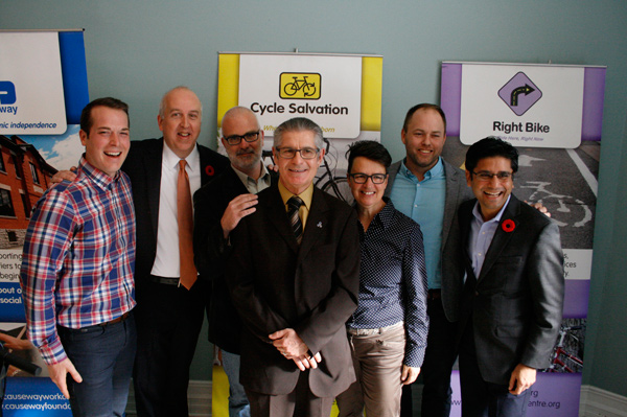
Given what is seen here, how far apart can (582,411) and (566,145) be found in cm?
210

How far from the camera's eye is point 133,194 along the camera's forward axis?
1909mm

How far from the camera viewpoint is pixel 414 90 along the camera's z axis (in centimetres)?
271

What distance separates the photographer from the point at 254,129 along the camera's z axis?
1.93 m

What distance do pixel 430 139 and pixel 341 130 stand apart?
2.52ft

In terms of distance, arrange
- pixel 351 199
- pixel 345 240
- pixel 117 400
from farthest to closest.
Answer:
pixel 351 199
pixel 117 400
pixel 345 240

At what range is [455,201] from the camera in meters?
2.06

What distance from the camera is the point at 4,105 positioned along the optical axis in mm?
2598

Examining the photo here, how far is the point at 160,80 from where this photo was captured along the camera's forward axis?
8.95 feet

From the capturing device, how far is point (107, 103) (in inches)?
66.9

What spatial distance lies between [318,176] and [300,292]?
1.37m

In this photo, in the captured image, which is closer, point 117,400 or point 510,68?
point 117,400

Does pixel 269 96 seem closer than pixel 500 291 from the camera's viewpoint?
No

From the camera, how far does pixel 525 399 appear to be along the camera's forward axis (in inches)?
67.8

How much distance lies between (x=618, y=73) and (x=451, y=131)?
1.33 metres

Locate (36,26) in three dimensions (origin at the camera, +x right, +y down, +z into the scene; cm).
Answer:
(-212, -139, 270)

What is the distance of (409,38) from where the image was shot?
2.67 meters

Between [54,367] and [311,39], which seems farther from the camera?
[311,39]

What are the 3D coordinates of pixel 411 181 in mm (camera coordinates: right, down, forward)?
(596, -166, 2154)

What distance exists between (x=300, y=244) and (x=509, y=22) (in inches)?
98.3

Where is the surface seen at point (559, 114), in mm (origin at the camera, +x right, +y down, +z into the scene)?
(1823, -697, 2617)

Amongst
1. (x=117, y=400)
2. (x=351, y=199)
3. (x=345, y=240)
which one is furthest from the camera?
(x=351, y=199)

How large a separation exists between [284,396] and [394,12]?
2644 mm
